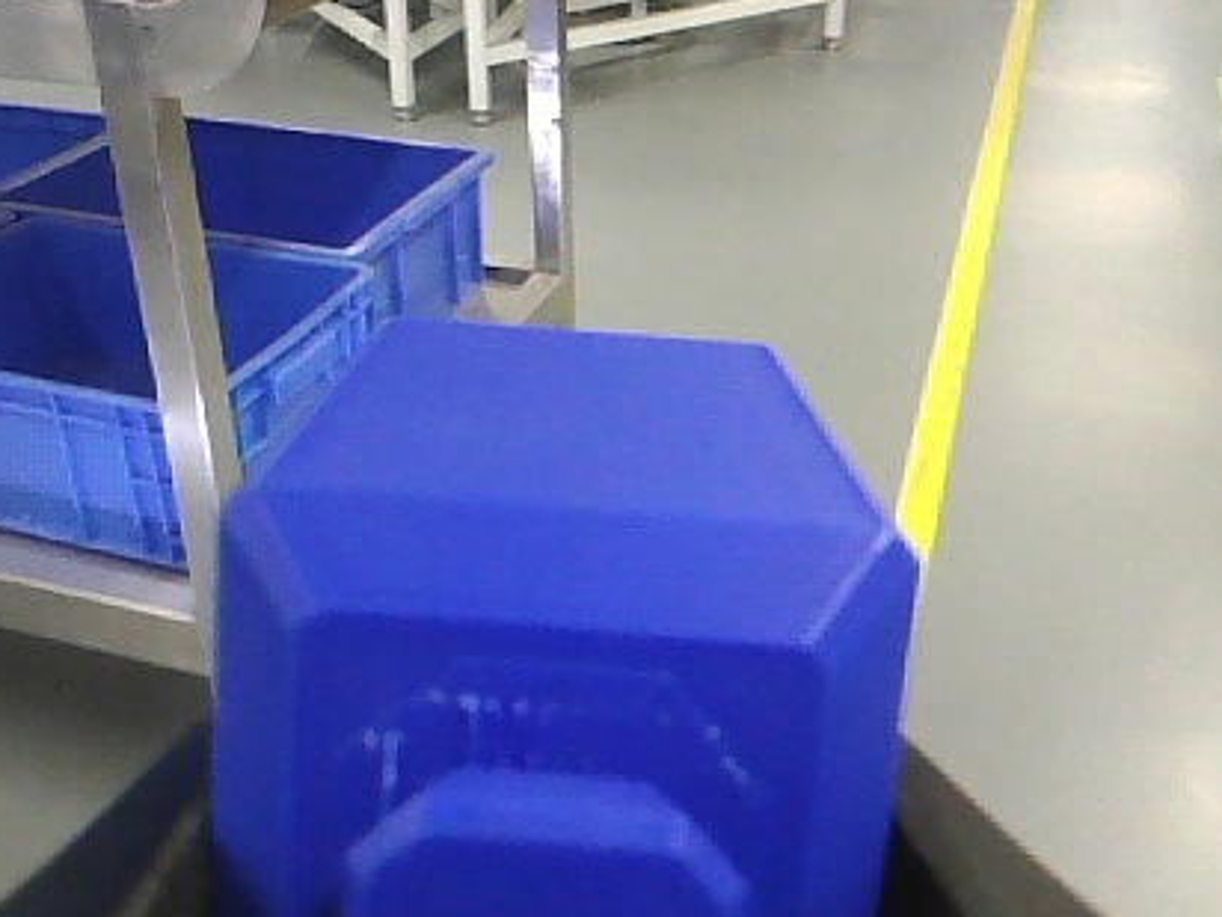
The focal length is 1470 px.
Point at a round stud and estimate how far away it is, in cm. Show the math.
Location: (553, 689)
Endpoints: (217, 717), (897, 771)
Apparent size = sqrt((897 - 217)^2 + (771 - 717)^2) = 682 px
Physical size: about 4.5 cm
Depth = focal length * physical size / apparent size = 1470 * 4.5 / 682 = 9.7 cm
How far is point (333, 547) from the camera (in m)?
0.10
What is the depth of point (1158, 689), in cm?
170.4
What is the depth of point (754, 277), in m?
2.70
